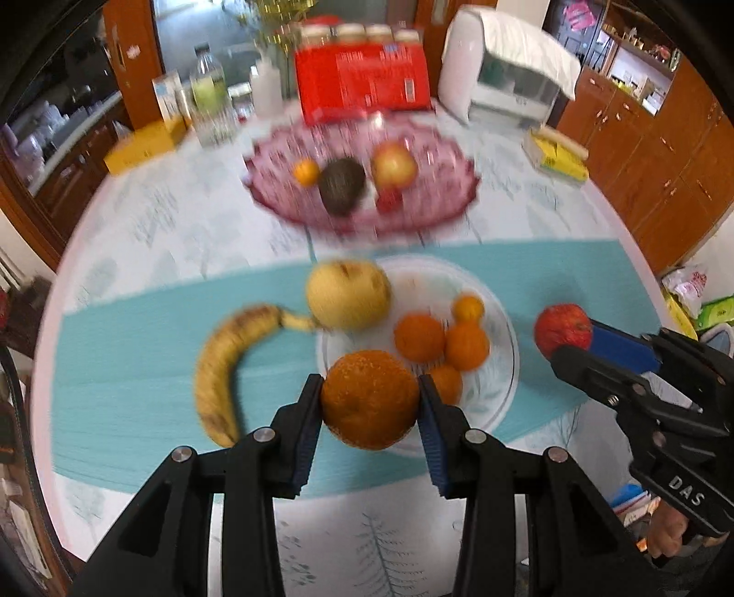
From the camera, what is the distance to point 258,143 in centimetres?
29.2

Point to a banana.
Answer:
(225, 353)

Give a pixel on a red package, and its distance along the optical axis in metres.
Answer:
(362, 82), 0.392 metres

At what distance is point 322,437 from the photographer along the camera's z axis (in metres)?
0.217

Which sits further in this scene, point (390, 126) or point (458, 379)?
point (390, 126)

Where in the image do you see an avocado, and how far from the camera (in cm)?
(341, 185), 29.2 cm

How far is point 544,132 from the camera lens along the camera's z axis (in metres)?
0.398

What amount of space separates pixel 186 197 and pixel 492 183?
19.01 inches

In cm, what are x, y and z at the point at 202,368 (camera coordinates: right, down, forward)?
(-13.6, 4.8, 20.4)

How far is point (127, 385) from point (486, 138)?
73.1cm

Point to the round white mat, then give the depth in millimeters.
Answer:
(504,340), 270 millimeters

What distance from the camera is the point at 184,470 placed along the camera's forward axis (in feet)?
0.188

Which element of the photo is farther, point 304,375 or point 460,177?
point 460,177

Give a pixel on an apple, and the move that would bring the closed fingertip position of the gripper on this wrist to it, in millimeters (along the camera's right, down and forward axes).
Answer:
[563, 330], offset (95, -26, -20)

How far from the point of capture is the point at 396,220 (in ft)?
1.033

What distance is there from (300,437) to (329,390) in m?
0.026

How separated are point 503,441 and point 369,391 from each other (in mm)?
202

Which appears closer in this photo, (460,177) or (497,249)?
(460,177)

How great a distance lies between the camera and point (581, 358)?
99 millimetres

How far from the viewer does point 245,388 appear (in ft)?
0.750

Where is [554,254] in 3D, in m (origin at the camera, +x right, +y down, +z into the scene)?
(0.276, -0.083, 0.338)

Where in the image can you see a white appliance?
(499, 82)

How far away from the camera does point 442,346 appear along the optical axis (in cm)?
23.0
